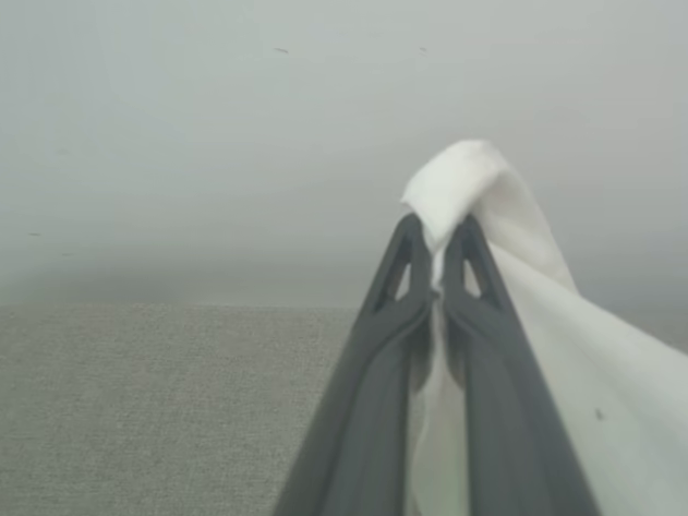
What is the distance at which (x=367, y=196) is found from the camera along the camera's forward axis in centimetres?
58.2

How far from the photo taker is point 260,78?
19.72 inches

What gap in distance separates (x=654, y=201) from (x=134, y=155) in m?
0.556

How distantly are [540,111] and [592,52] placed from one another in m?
0.074

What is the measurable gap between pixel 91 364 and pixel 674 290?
0.635 metres

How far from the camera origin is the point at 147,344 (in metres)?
0.403

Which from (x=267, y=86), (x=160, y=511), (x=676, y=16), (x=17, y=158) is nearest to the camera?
(x=160, y=511)

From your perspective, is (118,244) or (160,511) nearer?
(160,511)

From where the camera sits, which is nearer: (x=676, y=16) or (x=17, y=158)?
(x=676, y=16)

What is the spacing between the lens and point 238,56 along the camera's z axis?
488mm

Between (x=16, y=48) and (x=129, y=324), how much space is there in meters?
0.290

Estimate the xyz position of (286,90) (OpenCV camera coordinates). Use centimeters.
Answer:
(-5.4, -15.7, 50.5)

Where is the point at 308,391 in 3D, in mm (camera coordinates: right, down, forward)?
(-22, 85, 373)

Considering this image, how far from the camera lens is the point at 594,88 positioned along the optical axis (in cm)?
45.7

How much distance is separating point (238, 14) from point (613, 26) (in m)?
0.327

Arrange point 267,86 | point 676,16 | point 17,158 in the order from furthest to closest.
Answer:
point 17,158
point 267,86
point 676,16

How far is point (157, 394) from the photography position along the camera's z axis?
0.374 meters

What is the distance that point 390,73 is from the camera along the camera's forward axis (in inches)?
18.78

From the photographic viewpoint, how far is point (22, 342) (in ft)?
1.337

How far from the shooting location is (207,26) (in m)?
0.473

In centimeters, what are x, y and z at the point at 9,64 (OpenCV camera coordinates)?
(-30.2, -17.7, 52.9)

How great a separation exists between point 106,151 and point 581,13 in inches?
18.97

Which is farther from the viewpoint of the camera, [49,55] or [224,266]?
[224,266]
